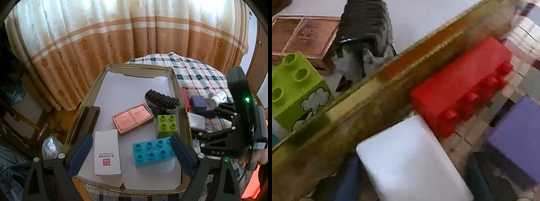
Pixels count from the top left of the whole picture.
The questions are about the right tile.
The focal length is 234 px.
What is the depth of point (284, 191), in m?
0.10
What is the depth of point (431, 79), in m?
0.12
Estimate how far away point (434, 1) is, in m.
0.19
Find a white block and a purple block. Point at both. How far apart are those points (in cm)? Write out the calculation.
White block: at (414, 177), depth ~ 10.2 cm
Purple block: at (530, 139), depth ~ 10.8 cm
Offset in the image plane ~ 6.2 cm
Depth offset = 10.8 - 10.2 = 0.6 cm
Straight-line distance = sqrt(offset in the image plane**2 + depth offset**2) = sqrt(6.2**2 + 0.6**2) = 6.2 cm
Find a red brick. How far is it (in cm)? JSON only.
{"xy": [461, 86], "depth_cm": 11.6}
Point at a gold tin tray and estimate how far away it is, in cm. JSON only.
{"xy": [433, 48], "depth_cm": 11.1}
